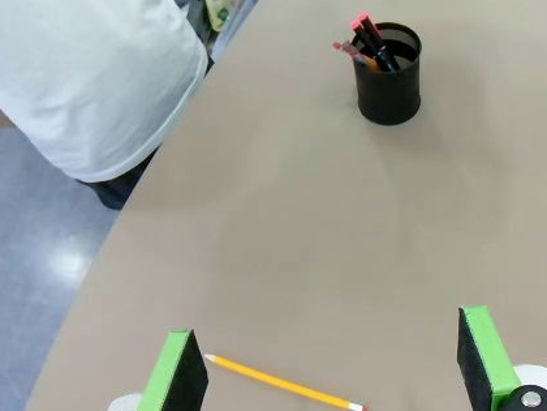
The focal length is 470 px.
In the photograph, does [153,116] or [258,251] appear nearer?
[258,251]

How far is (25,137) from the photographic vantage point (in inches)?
87.10

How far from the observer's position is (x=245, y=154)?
61.3 centimetres

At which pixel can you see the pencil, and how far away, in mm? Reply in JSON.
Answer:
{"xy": [284, 386], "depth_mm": 466}

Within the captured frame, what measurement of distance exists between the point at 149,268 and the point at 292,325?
19.8 cm

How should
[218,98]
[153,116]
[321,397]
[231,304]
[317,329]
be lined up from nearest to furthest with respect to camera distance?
[321,397], [317,329], [231,304], [218,98], [153,116]

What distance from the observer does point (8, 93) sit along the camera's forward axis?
631 mm

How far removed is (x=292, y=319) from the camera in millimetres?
501

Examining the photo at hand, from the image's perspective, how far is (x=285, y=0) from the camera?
0.734 metres

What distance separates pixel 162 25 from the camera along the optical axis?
0.736 m

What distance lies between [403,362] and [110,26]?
1.995 feet

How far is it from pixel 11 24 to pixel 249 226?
0.427 meters

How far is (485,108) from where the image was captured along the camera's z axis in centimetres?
55.5

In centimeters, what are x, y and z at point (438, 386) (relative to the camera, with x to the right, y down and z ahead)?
(16.1, 18.3, 43.0)

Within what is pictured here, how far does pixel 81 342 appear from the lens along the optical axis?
552 millimetres

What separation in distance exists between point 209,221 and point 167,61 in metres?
0.339

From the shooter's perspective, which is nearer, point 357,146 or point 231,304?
point 231,304

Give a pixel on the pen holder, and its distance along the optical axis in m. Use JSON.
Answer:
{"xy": [388, 75], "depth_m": 0.497}

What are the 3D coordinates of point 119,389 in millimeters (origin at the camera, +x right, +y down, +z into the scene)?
(-186, 215, 511)
